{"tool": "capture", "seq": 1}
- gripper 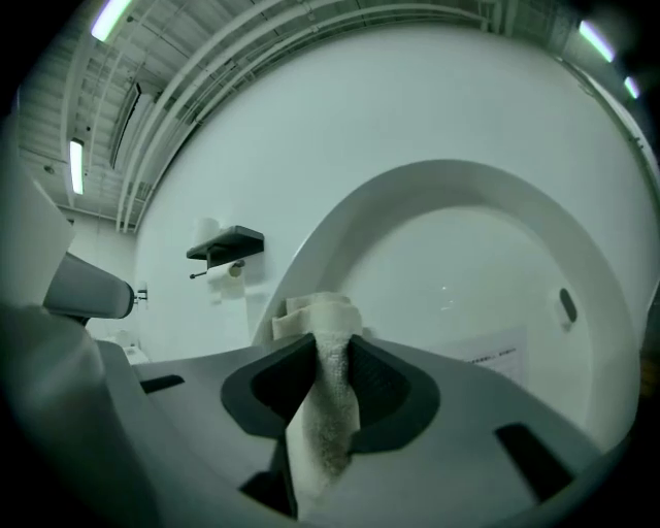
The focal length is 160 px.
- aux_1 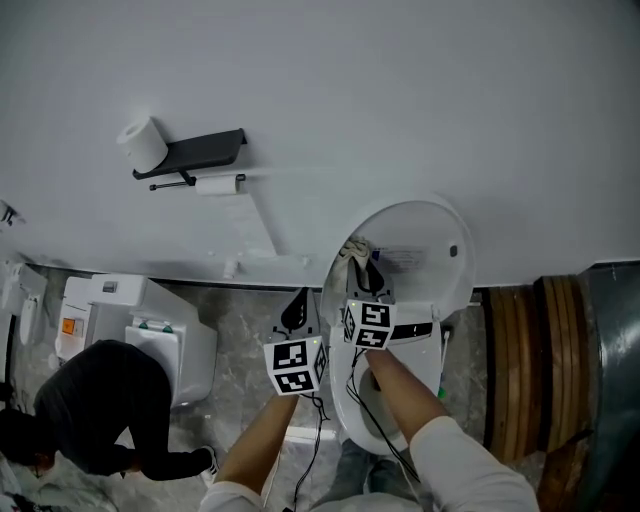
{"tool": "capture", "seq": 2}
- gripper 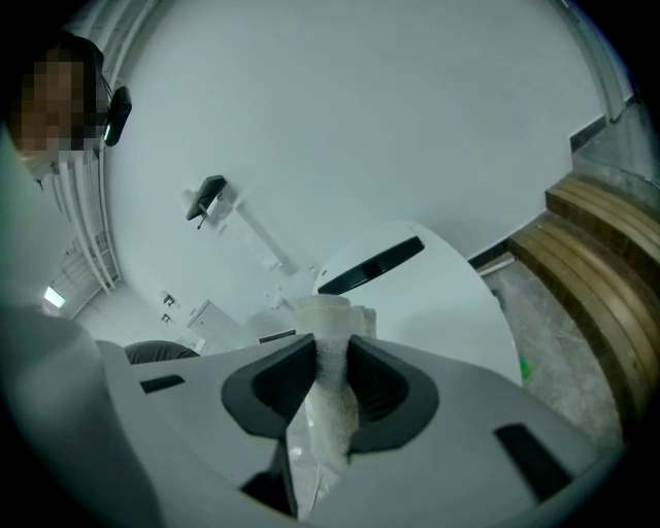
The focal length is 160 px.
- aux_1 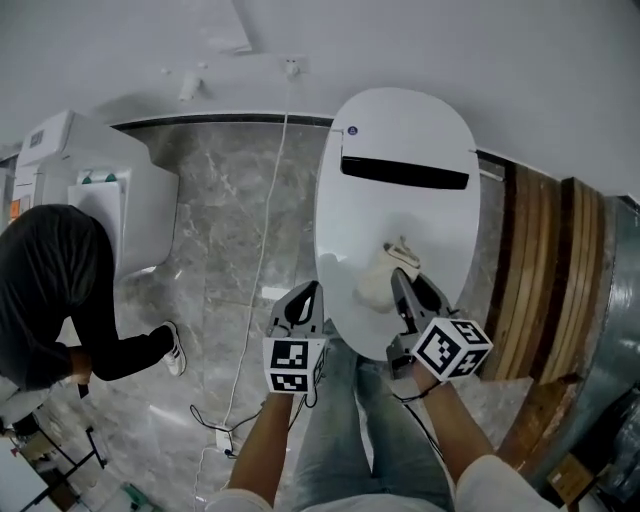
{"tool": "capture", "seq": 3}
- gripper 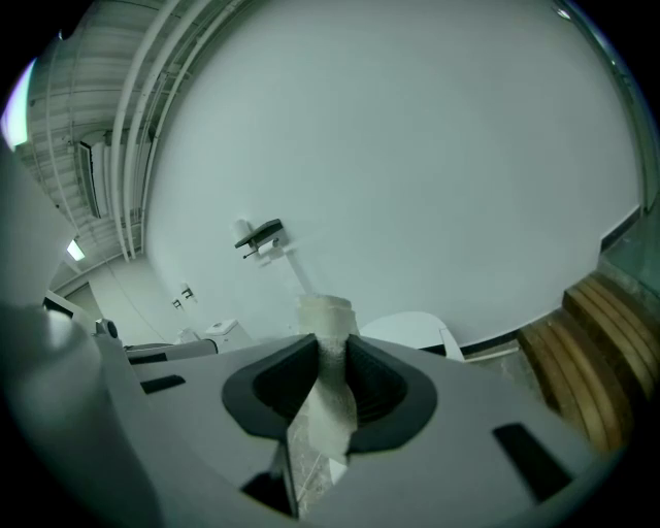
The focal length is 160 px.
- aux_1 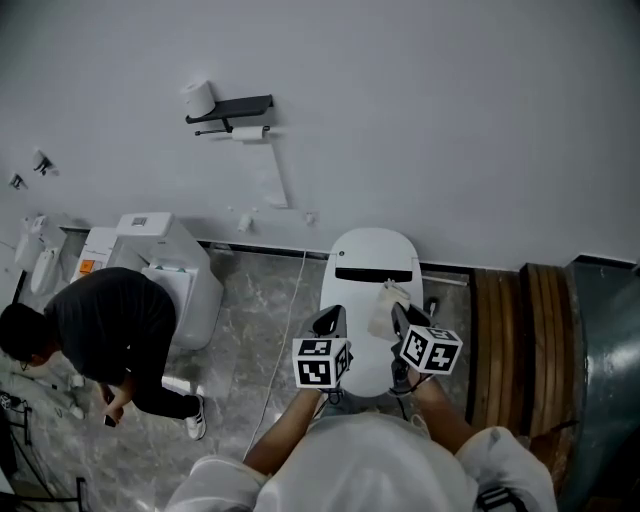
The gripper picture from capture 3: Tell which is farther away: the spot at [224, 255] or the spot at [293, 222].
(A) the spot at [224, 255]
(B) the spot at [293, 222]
(A) the spot at [224, 255]
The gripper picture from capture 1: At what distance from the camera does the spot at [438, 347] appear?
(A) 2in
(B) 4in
(B) 4in
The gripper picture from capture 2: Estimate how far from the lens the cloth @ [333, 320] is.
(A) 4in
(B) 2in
(A) 4in
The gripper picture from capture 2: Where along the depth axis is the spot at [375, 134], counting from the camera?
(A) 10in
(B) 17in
(B) 17in
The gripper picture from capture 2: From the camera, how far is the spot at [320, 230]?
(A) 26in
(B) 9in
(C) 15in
(A) 26in
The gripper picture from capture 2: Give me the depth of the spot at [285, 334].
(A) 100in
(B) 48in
(B) 48in
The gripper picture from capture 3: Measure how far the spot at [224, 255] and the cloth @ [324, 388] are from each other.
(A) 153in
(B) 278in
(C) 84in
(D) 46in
(D) 46in
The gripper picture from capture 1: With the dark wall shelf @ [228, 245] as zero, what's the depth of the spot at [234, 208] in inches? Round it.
3in.
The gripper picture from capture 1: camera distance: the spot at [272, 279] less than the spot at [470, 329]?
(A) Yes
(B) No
(B) No
